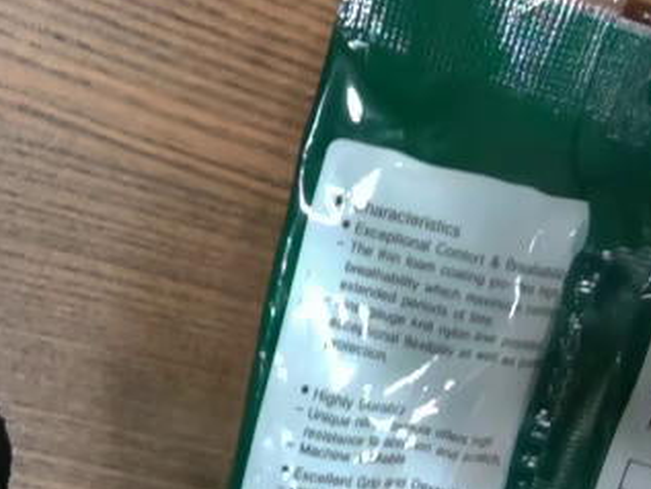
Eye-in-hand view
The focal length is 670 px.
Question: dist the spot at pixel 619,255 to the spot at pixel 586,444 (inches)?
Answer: It's about 1.5in.

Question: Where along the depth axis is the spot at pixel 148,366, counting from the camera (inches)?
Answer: The spot at pixel 148,366 sits about 5.4in away.

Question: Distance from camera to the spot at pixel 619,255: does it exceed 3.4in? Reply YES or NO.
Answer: YES

